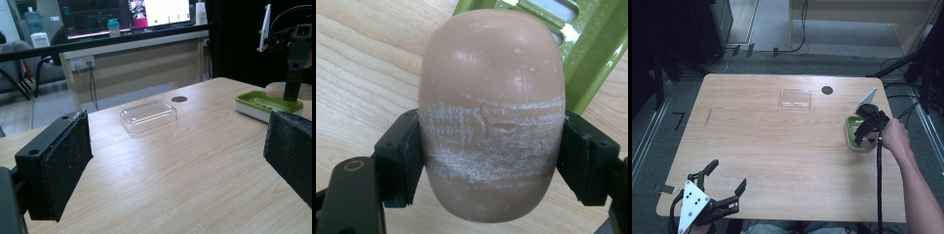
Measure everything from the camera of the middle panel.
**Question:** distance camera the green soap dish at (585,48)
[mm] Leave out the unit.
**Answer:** 135

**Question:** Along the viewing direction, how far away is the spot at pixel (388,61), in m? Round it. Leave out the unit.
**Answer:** 0.15

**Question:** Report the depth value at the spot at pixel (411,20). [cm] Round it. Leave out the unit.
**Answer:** 14

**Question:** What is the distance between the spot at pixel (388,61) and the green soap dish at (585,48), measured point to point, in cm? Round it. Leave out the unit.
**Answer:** 14

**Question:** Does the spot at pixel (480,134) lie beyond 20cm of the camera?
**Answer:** No

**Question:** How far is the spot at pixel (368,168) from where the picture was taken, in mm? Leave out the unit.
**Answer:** 66

